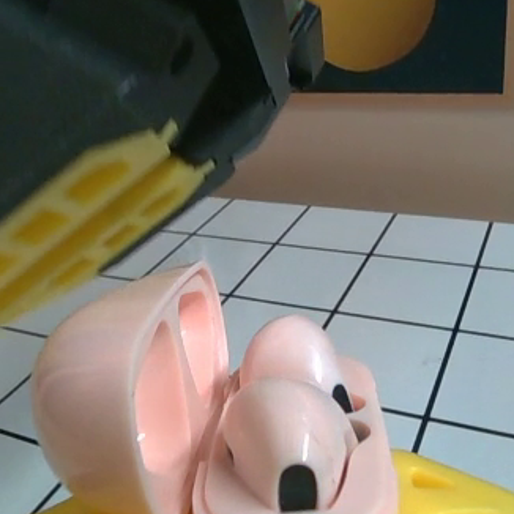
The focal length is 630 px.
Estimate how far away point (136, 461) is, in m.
0.062
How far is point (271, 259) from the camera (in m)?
0.613
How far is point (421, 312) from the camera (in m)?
0.506
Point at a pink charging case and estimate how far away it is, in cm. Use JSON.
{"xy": [133, 383], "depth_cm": 6.2}
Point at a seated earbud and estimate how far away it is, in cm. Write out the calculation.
Pixel: (287, 435)
Edges: (238, 392), (338, 492)
Apparent size = √((338 - 238)² + (492 - 392)²) = 141 px
True size ≈ 1.5 cm
Distance from the camera = focal length · true size / apparent size = 630 · 1.5 / 141 = 6.7 cm
